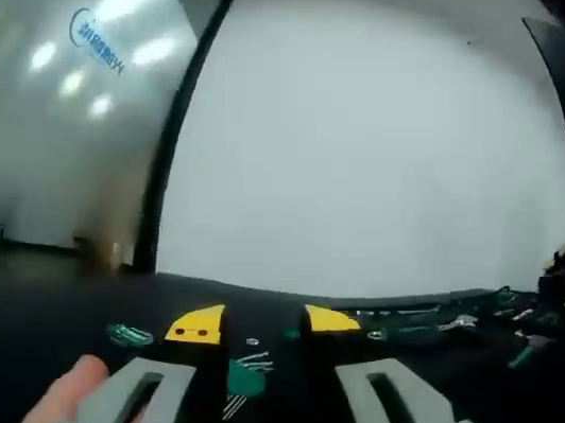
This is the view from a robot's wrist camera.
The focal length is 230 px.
Can you estimate how far the point at (x=386, y=262) is from the point at (x=268, y=252)?
(A) 11.3 centimeters
(B) 20.6 centimeters
(C) 37.3 centimeters
C

From where this photo was taken, how far away is the point at (x=268, y=252)?
(A) 107.9 centimeters
(B) 175.9 centimeters
(C) 40.6 centimeters
(D) 66.2 centimeters
D

Checking: how far is the point at (x=342, y=203) from the point at (x=322, y=108)?
(A) 35.0 centimeters
(B) 52.6 centimeters
A

What is the distance between the point at (x=99, y=187) and the point at (x=261, y=88), measured point to point?
(A) 65.7 centimeters
(B) 94.0 centimeters
(C) 134.5 centimeters
(D) 45.9 centimeters
A

How far into the scene is the point at (x=342, y=203), counting from the camera?
(A) 136.4 centimeters
(B) 273.0 centimeters
(C) 68.2 centimeters
(D) 546.3 centimeters
C

Work out how far the point at (x=386, y=262) is from the camera's viewpoint.
(A) 95.1 centimeters
(B) 64.7 centimeters
B

